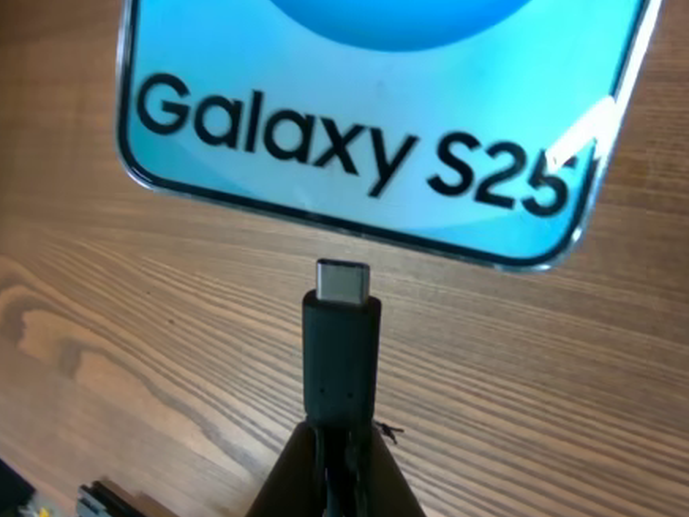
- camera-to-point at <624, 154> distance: 28 centimetres.
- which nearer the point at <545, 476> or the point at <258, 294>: The point at <545, 476>.
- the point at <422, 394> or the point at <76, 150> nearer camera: The point at <422, 394>.
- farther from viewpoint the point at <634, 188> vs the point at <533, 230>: The point at <634, 188>.
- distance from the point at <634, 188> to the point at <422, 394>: 17 centimetres.
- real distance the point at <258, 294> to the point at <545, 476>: 24 centimetres.
